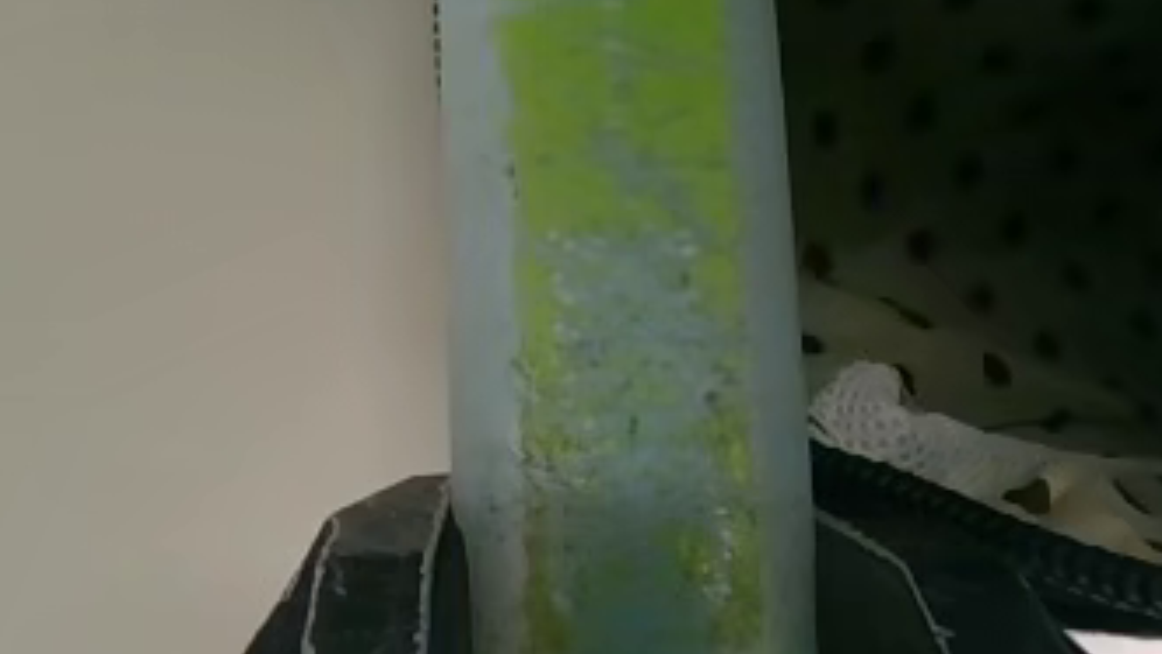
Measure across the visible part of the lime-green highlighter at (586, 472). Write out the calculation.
Physical size ≈ 2.2 cm
Edges: (454, 478), (808, 464)
Apparent size = √((808 - 454)² + (478 - 464)²) = 354 px
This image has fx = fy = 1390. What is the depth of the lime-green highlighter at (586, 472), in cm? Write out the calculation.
Distance from the camera = focal length · physical size / apparent size = 1390 · 2.2 / 354 = 8.6 cm
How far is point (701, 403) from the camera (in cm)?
8.6
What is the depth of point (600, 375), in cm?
8.7
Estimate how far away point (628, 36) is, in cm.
9.1
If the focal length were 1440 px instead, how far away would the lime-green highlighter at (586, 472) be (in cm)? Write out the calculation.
Distance from the camera = focal length · physical size / apparent size = 1440 · 2.2 / 354 = 8.9 cm
